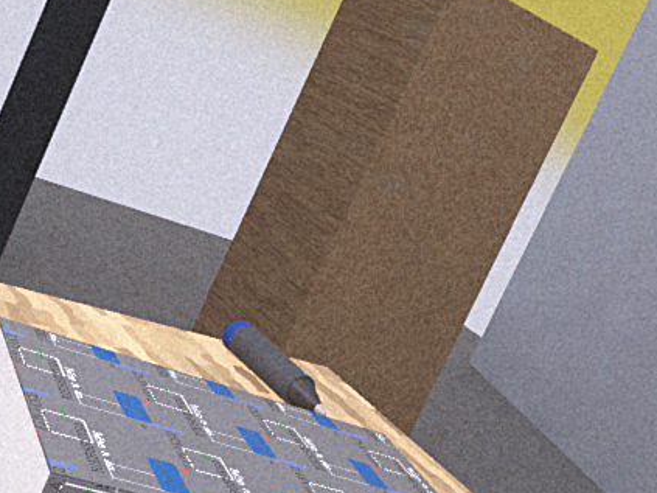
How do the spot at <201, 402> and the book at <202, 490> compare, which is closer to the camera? The book at <202, 490>
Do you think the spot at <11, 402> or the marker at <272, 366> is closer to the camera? The spot at <11, 402>
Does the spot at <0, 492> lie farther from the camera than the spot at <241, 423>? No
